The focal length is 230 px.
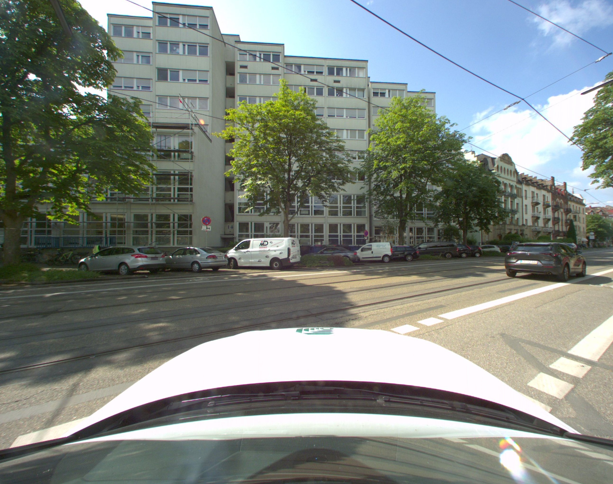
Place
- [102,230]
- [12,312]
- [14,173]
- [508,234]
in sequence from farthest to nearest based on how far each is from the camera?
[508,234]
[102,230]
[14,173]
[12,312]

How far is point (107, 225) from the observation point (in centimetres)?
1993

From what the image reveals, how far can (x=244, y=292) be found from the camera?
676 centimetres

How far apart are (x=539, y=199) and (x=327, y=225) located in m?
59.8

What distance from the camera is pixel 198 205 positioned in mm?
20532

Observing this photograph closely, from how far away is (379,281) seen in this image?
27.8 ft

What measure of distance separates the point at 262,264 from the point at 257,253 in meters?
0.71

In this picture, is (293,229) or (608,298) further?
(293,229)

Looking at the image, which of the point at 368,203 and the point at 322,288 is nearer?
the point at 322,288

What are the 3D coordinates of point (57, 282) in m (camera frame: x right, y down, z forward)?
(-9.63, 1.54, 9.16)

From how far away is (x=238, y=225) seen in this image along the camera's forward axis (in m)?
27.4

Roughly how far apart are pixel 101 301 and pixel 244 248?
8850 mm

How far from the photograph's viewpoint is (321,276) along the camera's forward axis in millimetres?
9665

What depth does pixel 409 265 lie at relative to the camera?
14.6 m

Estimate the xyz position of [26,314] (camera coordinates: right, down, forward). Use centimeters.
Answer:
(-574, 146, 487)

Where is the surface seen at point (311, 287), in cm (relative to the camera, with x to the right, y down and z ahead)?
(17, 144, 739)

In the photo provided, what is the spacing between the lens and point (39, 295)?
6.65 m

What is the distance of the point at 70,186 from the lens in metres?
12.1

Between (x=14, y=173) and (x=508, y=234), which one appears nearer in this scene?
(x=14, y=173)

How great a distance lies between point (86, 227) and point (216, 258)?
50.3ft

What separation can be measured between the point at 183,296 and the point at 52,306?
2619 millimetres

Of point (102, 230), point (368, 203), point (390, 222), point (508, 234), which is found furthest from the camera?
point (508, 234)

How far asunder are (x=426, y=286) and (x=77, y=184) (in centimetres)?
1992
